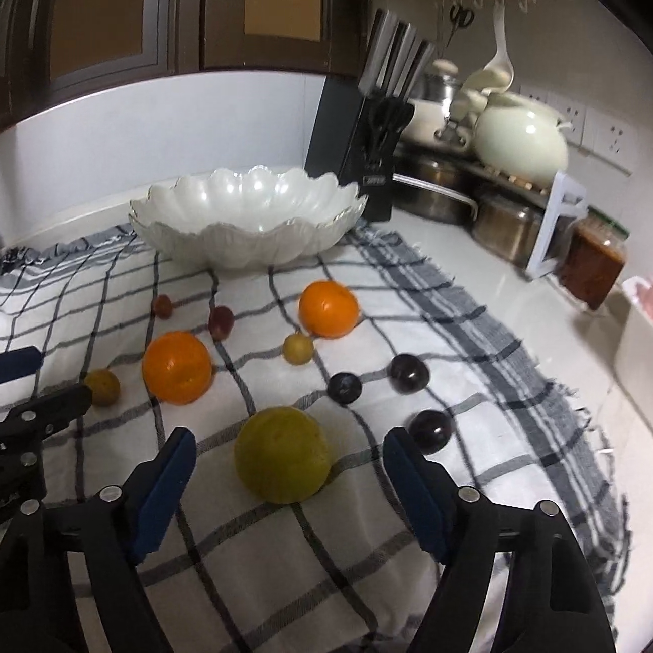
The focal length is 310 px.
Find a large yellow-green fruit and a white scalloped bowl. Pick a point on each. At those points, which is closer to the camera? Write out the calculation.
Large yellow-green fruit: at (282, 455), depth ≈ 12.4 cm
White scalloped bowl: at (245, 246), depth ≈ 25.2 cm
Compare the depths: 12.4 < 25.2
Answer: large yellow-green fruit
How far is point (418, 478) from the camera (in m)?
0.078
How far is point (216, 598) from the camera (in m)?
0.104
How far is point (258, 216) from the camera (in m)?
0.414
